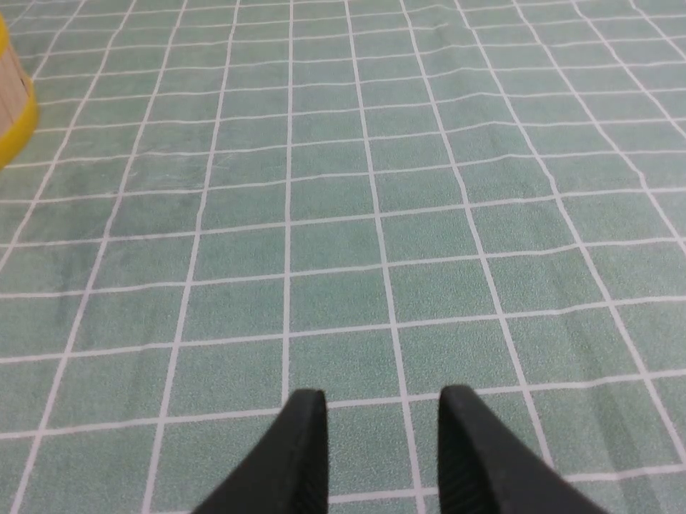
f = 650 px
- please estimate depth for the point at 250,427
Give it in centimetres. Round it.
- 25 cm
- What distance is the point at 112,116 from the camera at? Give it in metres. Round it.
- 0.45 m
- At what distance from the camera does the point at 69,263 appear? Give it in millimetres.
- 335 mm
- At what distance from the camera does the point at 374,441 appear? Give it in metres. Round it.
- 0.24 m
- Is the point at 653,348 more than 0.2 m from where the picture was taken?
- Yes
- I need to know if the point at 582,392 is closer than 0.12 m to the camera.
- No
